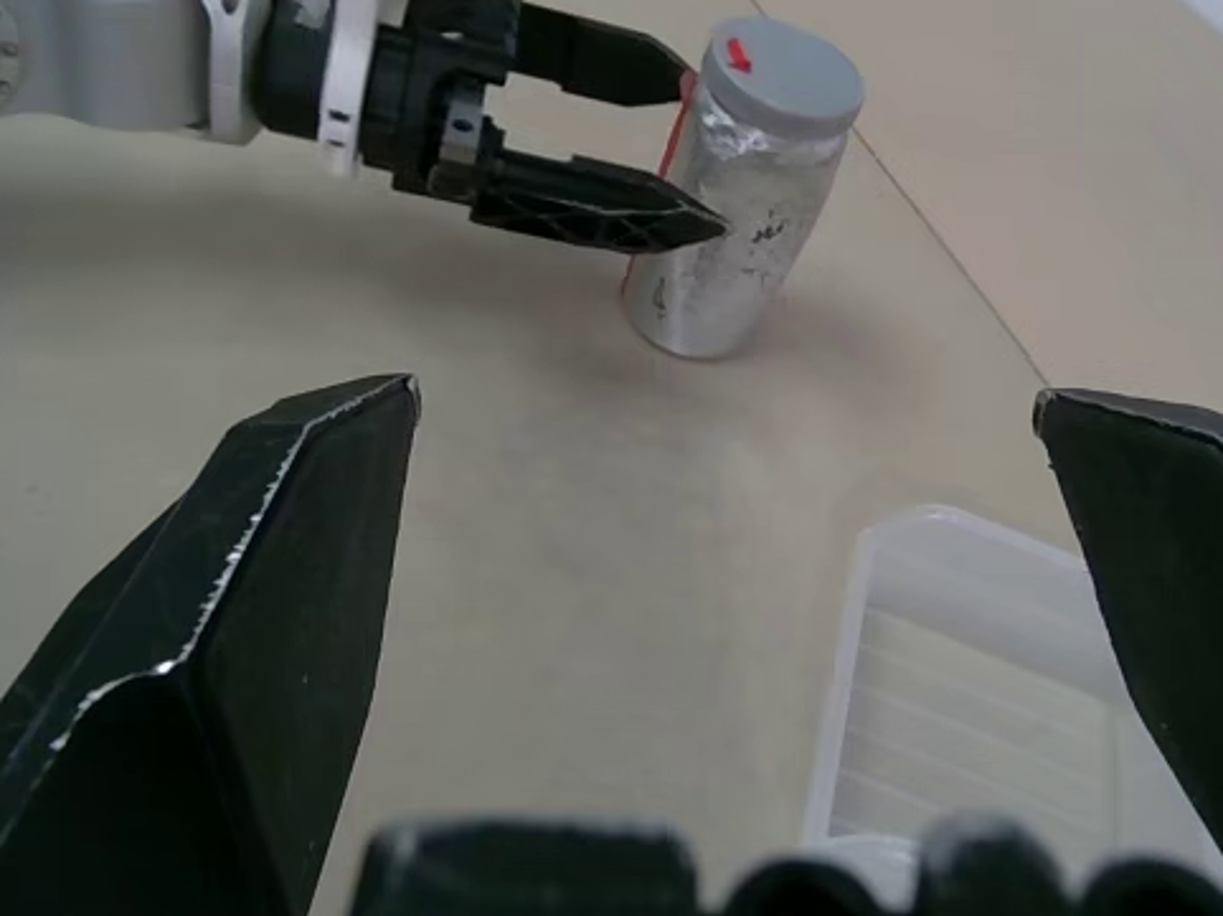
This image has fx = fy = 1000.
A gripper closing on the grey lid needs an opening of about 4.9 cm.
